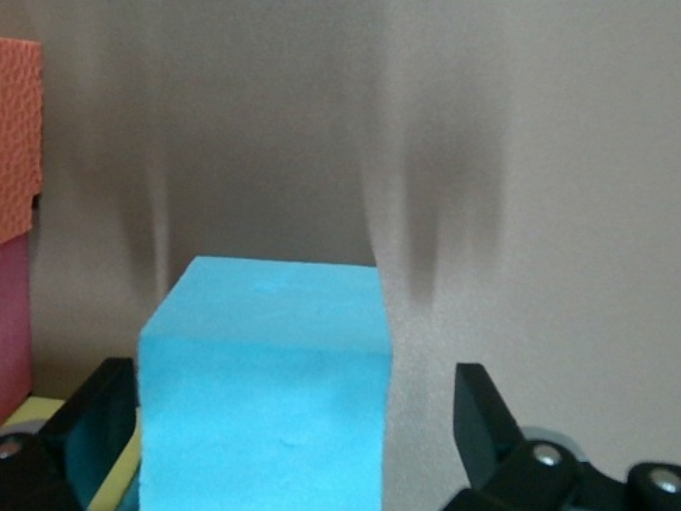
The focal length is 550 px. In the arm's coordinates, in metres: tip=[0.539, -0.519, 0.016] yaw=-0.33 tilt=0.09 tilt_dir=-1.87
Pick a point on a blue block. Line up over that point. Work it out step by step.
Blue block: pixel (266, 382)
Going straight down, the gripper lands at: (296, 391)
Offset right in the image ≈ -0.004 m
Offset up in the image ≈ 0.023 m
Image right, in the arm's axes = (cos(yaw), sin(yaw)) = (cos(-0.33), sin(-0.33)) = (0.946, -0.324)
Image up, in the arm's axes = (-sin(yaw), cos(yaw)) = (0.324, 0.946)
Move = offset right × image right + offset up × image up = -0.004 × (0.946, -0.324) + 0.023 × (0.324, 0.946) = (0.004, 0.023) m
Target = tip + move = (0.539, -0.519) + (0.004, 0.023) = (0.543, -0.496) m
Length of the move = √(0.004² + 0.023²) = 0.023 m
Lined up before the move (within 0.02 m)? 0.023 ≥ 0.02, so no
